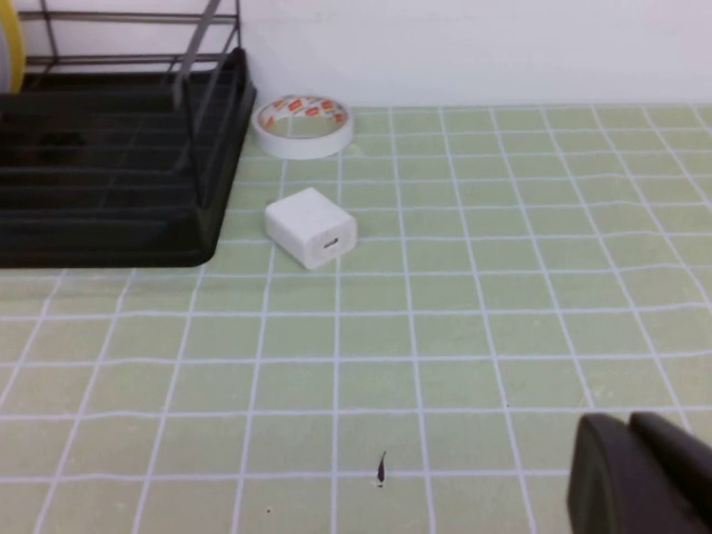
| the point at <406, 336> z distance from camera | 443 millimetres |
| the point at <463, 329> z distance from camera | 448 millimetres |
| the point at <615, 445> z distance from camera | 102 millimetres |
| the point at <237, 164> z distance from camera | 609 millimetres |
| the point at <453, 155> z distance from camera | 620 millimetres |
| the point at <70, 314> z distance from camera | 461 millimetres |
